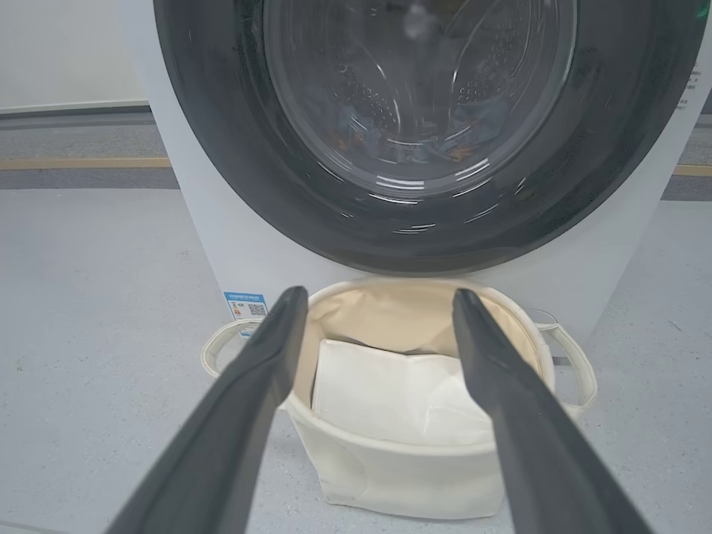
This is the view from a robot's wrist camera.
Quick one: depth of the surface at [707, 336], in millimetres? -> 629 mm
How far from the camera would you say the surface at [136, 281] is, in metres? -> 0.921 m
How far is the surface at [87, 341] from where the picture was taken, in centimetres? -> 77.9 cm
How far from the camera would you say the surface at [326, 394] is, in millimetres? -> 492 mm
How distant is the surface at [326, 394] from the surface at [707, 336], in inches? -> 28.9 in
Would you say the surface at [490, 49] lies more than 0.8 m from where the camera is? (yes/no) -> no
